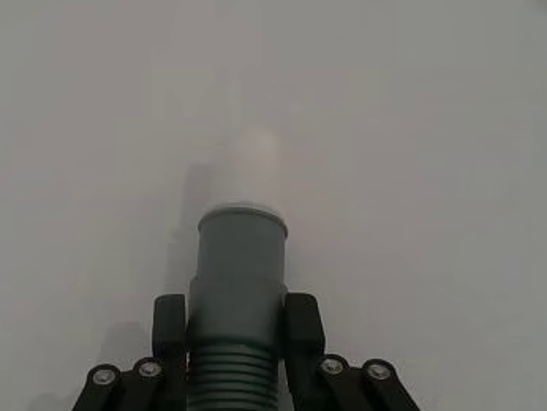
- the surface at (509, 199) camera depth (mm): 198
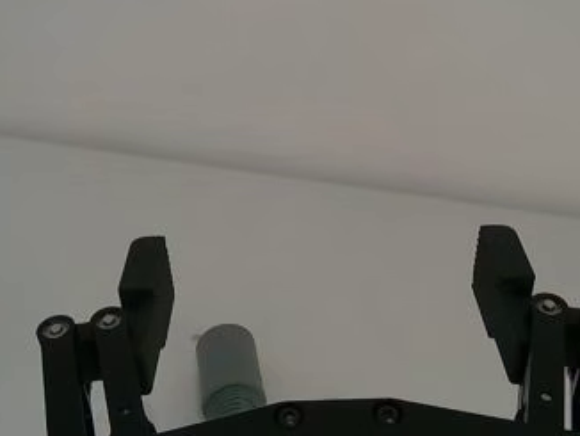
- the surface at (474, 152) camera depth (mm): 443
